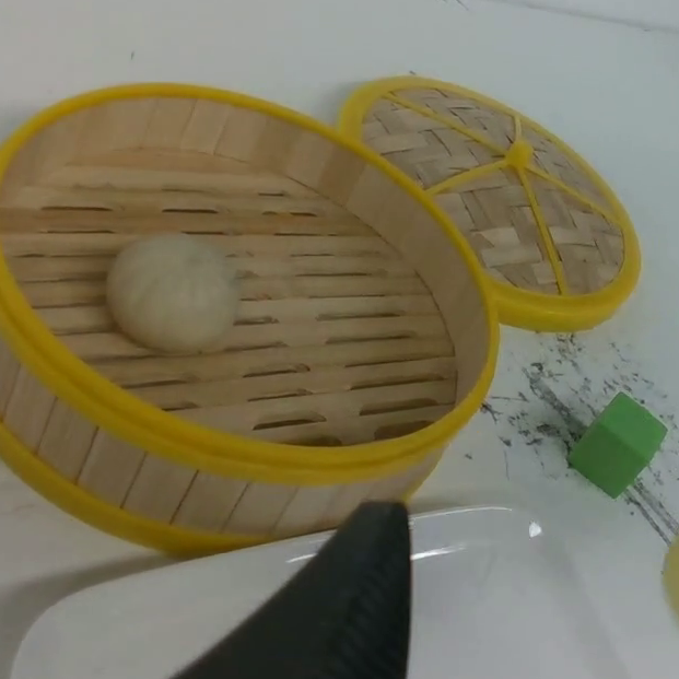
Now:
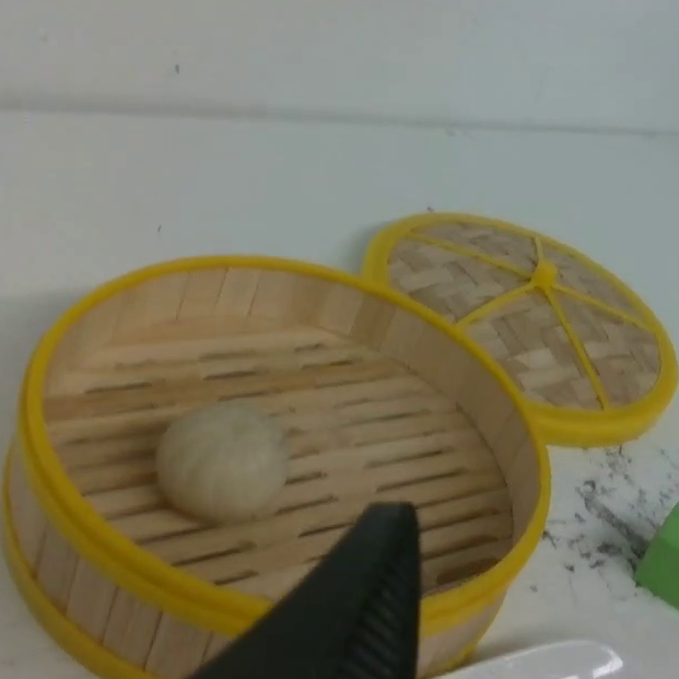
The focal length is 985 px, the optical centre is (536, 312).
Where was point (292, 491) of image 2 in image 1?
[240, 332]
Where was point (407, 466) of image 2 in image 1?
[359, 323]
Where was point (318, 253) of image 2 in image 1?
[293, 102]
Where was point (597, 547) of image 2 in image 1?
[536, 426]
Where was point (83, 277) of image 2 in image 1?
[48, 93]
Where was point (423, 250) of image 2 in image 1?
[400, 114]
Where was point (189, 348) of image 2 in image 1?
[150, 178]
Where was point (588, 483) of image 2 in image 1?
[536, 365]
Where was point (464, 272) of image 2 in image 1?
[438, 141]
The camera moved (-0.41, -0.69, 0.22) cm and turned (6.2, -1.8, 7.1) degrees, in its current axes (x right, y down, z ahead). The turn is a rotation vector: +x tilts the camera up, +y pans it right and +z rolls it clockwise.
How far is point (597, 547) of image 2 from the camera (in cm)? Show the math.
Match in image 1: (536, 426)
Lens distortion: small
Without the rotation = (536, 426) rotated by (-6.2, 1.8, -7.1) degrees = (588, 533)
Shift in y = 533 − 547 = -14 px
Pixels from centre = 533 − 312 = 221 px
Depth = (focal length × move down − pixels from centre × move ahead) / shift = (985 × (-0.69) − 221 × 0.22) / (-14) = (-679.65 − 48.62) / (-14) = -728.27 / (-14) = 52.0 cm
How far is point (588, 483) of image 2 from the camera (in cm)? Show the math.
Match in image 1: (536, 365)
Lens distortion: small
Without the rotation = (536, 365) rotated by (-6.2, 1.8, -7.1) degrees = (580, 470)
Shift in y = 470 − 483 = -13 px
Pixels from centre = 470 − 312 = 158 px
Depth = (focal length × move down − pixels from centre × move ahead) / shift = (985 × (-0.69) − 158 × 0.22) / (-13) = (-679.65 − 34.76) / (-13) = -714.41 / (-13) = 55.0 cm
